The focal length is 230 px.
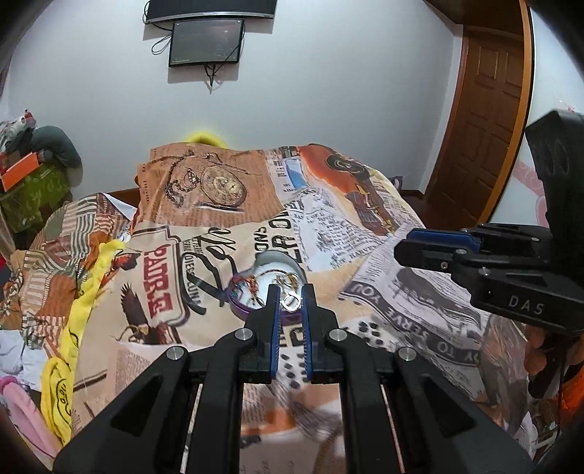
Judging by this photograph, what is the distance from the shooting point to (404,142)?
168.4 cm

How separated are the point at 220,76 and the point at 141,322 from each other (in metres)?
1.310

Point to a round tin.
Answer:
[268, 282]

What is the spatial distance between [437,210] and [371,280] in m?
2.084

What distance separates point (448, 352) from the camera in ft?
0.610

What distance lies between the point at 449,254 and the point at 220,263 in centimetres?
27.5

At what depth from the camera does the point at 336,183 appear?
26.25 inches

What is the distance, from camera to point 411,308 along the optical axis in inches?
9.94

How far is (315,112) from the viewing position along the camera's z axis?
1.328m

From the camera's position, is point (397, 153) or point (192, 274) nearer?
point (192, 274)

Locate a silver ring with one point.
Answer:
(290, 302)

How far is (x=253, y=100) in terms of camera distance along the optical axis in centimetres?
116.0

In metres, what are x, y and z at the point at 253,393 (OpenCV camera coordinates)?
(-0.037, 0.153, 0.175)

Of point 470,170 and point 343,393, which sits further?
point 470,170

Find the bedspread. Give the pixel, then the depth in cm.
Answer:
[226, 233], 41.7 cm

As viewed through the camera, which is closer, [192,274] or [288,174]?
[192,274]

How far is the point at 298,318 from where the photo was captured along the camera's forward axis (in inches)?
10.35

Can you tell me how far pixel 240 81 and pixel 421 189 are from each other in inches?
78.30

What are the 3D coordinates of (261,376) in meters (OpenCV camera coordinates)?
(-0.011, 0.049, 0.066)

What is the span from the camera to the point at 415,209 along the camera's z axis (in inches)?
76.92
